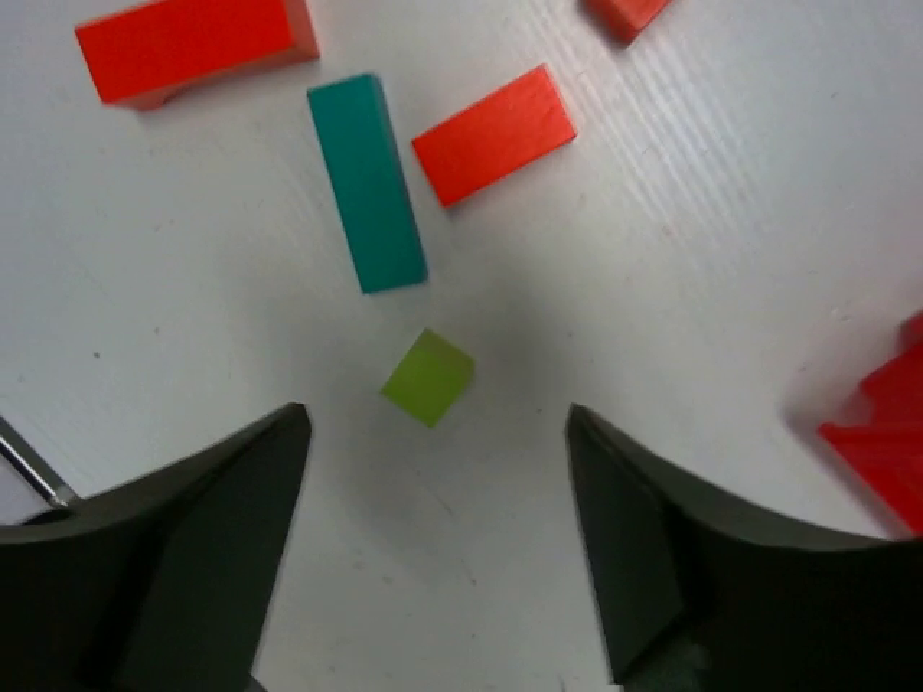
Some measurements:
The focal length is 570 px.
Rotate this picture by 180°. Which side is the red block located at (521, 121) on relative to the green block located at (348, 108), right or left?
Left.
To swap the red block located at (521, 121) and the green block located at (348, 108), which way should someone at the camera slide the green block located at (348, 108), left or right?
Right.
